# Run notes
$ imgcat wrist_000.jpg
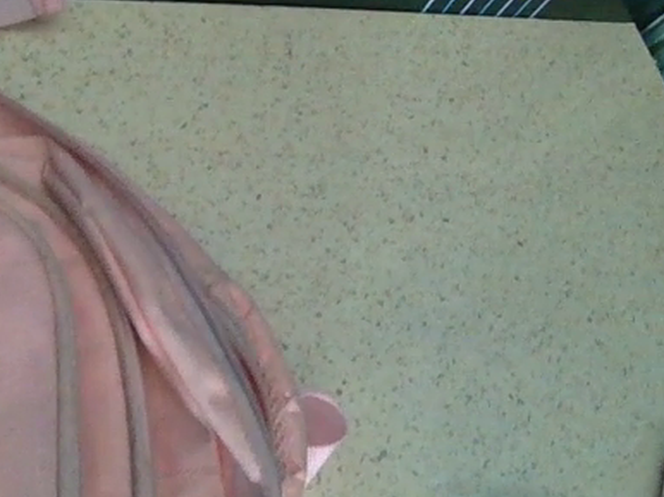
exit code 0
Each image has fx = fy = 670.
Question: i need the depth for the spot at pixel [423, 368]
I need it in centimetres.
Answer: 37.4

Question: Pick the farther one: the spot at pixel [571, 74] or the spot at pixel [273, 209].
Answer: spot at pixel [571, 74]

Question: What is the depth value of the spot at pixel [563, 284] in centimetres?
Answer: 45.5

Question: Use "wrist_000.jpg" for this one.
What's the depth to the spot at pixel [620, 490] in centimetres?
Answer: 40.4

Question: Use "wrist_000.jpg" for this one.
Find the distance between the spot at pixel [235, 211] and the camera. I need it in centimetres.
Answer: 35.8

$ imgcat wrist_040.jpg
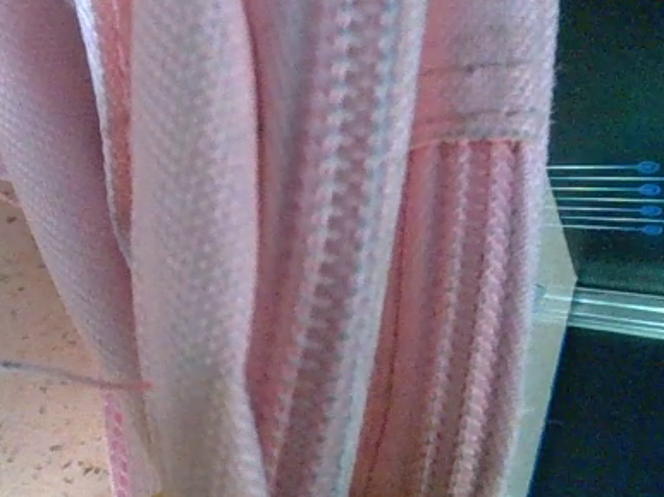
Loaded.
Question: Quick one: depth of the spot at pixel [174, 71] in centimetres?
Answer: 5.7

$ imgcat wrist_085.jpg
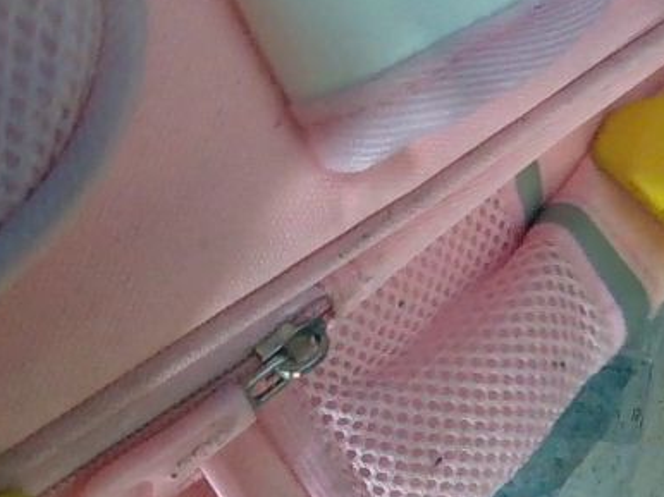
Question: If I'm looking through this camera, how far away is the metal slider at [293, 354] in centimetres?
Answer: 10.6

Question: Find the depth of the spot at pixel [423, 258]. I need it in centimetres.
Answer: 12.6

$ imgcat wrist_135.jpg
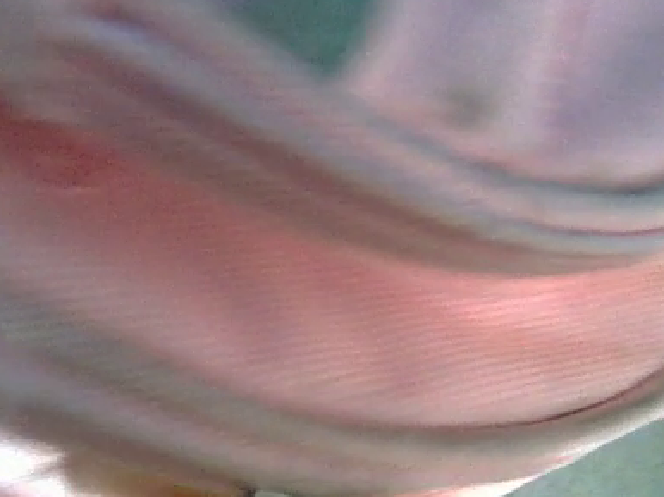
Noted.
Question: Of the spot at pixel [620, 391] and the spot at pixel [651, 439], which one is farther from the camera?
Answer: spot at pixel [651, 439]

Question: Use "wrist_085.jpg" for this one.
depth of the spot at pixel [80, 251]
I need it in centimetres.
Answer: 8.2

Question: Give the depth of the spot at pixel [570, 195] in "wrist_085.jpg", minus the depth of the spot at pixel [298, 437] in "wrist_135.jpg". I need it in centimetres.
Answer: 8.1

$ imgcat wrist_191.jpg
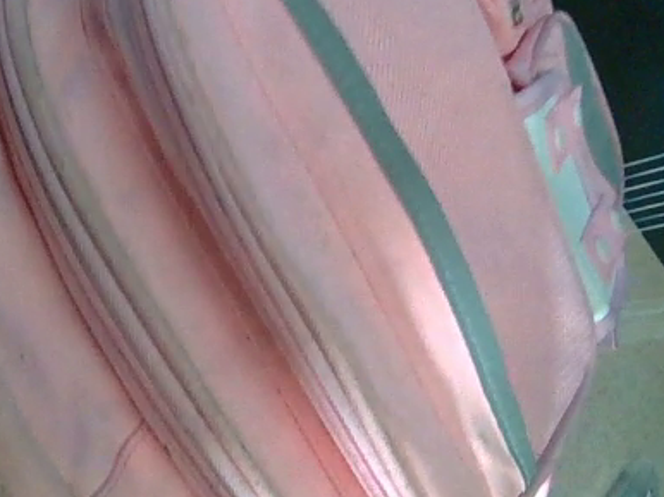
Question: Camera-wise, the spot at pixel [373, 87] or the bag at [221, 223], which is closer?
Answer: bag at [221, 223]

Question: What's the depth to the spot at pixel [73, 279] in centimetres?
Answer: 14.3

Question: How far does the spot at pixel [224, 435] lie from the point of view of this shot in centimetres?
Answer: 15.5

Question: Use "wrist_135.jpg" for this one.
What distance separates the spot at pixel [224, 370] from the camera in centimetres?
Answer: 7.1

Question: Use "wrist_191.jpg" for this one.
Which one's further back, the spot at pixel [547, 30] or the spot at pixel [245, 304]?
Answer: spot at pixel [547, 30]

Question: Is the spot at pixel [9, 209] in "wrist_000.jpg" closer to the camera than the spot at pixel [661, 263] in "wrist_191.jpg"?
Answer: Yep

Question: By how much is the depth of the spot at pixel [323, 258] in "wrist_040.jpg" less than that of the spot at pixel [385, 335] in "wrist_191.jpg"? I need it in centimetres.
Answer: 12.3

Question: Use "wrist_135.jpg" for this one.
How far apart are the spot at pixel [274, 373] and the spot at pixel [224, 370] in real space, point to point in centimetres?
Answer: 0.6

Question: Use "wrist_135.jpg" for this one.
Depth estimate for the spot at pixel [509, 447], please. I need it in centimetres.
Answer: 8.5

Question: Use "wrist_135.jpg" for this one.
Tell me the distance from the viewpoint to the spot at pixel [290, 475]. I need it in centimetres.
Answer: 7.9

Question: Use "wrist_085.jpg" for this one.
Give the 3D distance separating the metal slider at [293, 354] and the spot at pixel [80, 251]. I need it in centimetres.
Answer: 3.9

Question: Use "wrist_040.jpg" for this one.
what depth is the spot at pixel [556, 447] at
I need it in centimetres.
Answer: 82.7

